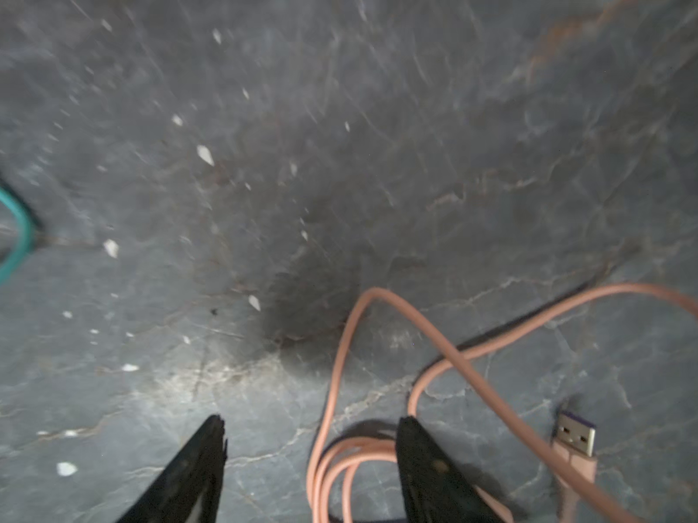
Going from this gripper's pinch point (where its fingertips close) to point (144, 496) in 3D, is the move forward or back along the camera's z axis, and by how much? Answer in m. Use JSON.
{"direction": "back", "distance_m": 0.041}

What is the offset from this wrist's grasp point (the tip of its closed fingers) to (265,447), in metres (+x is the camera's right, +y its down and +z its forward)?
(-0.028, 0.028, 0.036)

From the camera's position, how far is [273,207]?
0.113m

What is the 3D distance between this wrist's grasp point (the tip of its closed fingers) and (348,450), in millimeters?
52

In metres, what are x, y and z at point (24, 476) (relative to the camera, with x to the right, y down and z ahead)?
(-0.146, 0.090, 0.114)

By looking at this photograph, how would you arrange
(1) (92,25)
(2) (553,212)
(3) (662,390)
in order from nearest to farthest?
(1) (92,25) → (2) (553,212) → (3) (662,390)

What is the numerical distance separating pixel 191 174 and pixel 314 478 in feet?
0.442

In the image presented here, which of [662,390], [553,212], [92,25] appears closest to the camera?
[92,25]

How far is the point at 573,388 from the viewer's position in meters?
0.148

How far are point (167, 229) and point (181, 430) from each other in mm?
83

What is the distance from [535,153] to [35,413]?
0.232 meters

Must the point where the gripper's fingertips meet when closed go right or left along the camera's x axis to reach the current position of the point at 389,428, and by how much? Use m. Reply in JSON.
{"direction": "right", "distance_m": 0.028}

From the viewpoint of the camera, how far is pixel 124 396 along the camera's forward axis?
0.116m

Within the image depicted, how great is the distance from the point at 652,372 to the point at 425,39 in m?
0.171

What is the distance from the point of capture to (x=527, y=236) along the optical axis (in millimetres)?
132

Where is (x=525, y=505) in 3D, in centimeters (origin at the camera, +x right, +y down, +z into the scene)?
(8.6, 11.2, 15.6)

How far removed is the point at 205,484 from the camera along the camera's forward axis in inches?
2.56

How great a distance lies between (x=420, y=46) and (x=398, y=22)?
11 mm

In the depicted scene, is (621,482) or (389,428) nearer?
(389,428)

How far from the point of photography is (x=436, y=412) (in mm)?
139

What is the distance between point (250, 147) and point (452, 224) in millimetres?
85

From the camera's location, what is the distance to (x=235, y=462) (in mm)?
80

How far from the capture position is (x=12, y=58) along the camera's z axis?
0.089 meters

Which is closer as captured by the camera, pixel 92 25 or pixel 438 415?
pixel 92 25

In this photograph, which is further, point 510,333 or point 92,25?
point 510,333

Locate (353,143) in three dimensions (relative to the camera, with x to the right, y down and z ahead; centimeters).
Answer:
(0.1, -4.2, 11.4)

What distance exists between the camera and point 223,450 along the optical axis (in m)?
0.073
